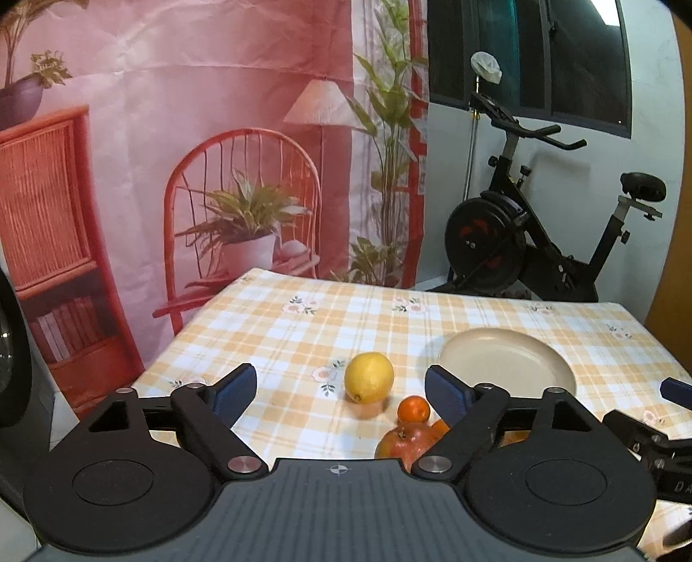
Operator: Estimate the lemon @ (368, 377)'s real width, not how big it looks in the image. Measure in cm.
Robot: 5.4 cm
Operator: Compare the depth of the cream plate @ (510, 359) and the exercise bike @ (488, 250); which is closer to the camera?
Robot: The cream plate is closer to the camera.
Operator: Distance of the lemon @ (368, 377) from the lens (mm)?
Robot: Its depth is about 336 mm.
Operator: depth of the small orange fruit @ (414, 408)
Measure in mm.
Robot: Around 313 mm.
